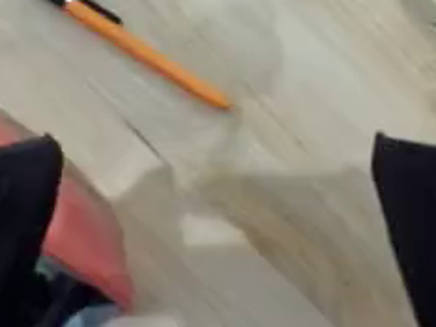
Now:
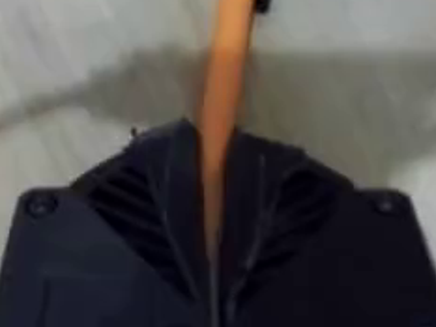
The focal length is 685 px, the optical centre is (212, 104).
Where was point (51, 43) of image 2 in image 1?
[84, 42]
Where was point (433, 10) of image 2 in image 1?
out of view
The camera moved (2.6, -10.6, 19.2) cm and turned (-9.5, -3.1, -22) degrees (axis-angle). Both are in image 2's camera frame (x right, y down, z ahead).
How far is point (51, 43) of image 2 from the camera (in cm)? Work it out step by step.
Match in image 1: (84, 42)
Lens distortion: small
Without the rotation = (84, 42) rotated by (9.5, 3.1, 22) degrees = (173, -110)
Disparity in y = -110 − 43 = -153 px
Pixels from centre = -110 − 104 = -214 px
Depth = (focal length × move down − pixels from centre × move ahead) ÷ disparity = (685 × (-10.6) − (-214) × 19.2) ÷ (-153) = (-7261 − (-4108.8)) ÷ (-153) = -3152.2 ÷ (-153) = 20.6 cm
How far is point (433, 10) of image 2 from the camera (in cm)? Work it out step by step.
Match in image 1: out of view, so can't triangulate
Depth by eye ≈ 20.6 cm
